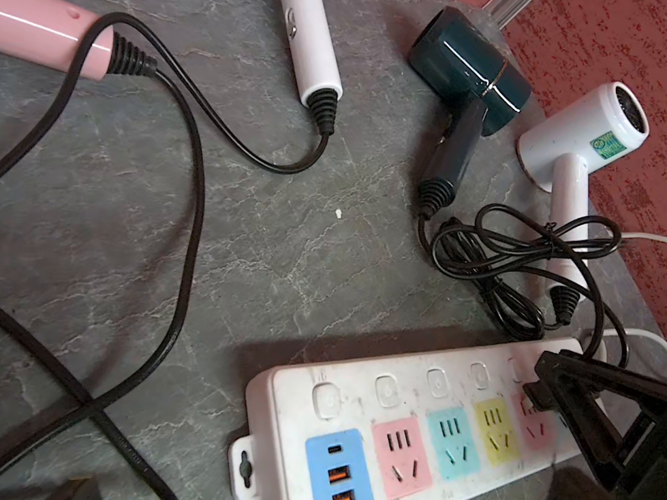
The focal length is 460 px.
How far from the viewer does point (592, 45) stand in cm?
65.2

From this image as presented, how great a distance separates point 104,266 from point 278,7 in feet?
0.889

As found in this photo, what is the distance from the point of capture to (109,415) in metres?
0.202

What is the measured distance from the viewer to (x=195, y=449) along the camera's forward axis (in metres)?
0.217

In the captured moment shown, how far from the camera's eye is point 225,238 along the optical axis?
27.0 centimetres

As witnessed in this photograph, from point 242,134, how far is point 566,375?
0.258m

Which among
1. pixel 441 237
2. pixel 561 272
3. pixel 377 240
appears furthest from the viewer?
pixel 561 272

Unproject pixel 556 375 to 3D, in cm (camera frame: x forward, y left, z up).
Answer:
(30.2, -14.4, -7.5)

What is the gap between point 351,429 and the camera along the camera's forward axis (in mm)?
234

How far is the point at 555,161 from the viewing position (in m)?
0.506

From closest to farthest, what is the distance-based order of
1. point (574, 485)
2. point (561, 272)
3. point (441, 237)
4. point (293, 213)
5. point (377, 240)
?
point (574, 485), point (293, 213), point (377, 240), point (441, 237), point (561, 272)

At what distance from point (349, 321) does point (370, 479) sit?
9.4 centimetres

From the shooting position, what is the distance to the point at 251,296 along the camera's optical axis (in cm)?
26.5

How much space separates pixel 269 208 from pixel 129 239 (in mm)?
91

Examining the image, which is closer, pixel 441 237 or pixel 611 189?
pixel 441 237

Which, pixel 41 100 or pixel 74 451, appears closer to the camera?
pixel 74 451

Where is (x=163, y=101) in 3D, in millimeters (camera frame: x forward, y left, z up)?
(282, 106, 87)

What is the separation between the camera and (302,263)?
11.67 inches

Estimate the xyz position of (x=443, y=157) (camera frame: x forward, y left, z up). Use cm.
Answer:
(39.0, -9.3, 7.5)

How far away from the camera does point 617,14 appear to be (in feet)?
2.051

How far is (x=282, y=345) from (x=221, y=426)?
5.4cm

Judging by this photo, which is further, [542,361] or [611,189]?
[611,189]

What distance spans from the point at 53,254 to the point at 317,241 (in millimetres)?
156
